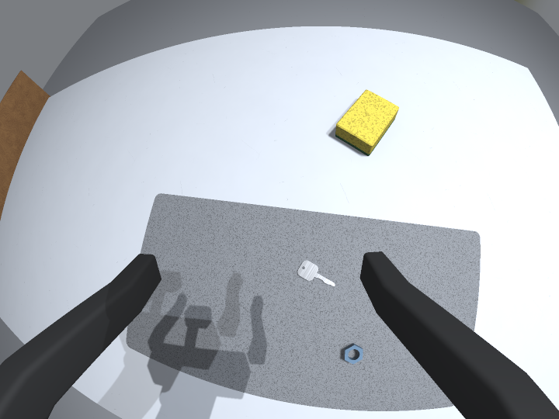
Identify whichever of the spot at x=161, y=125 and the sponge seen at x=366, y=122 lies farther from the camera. It would be the spot at x=161, y=125.
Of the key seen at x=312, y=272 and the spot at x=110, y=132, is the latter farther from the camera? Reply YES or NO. YES.
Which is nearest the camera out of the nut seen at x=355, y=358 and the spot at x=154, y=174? The nut seen at x=355, y=358 is nearer.
